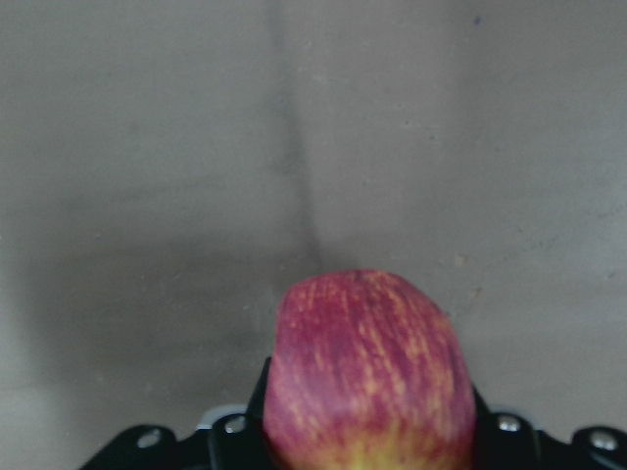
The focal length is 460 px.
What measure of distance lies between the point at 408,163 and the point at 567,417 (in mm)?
122

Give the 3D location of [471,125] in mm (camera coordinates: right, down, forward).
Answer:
(49, -35, 149)

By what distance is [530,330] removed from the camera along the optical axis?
0.169 metres

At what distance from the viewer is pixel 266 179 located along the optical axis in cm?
15.2

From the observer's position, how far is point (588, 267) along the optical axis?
0.536ft

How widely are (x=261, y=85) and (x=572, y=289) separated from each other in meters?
0.130

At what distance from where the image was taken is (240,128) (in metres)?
0.147

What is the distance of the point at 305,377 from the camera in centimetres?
11.1

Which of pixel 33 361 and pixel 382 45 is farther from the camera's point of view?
pixel 33 361

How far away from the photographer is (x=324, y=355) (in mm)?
112

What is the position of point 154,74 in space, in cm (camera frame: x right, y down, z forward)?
(-5.2, -5.0, 14.2)

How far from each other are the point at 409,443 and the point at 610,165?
0.116 m

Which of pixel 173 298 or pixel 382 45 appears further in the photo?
pixel 173 298

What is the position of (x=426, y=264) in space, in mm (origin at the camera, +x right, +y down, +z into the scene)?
(37, 11, 161)

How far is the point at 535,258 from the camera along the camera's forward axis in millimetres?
162

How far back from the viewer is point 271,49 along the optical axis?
0.141 metres

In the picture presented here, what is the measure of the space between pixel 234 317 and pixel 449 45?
0.116 metres

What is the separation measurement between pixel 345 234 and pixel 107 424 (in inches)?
4.64

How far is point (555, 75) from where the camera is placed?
0.145 m

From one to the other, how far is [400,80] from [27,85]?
11.7 cm

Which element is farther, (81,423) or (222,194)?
(81,423)
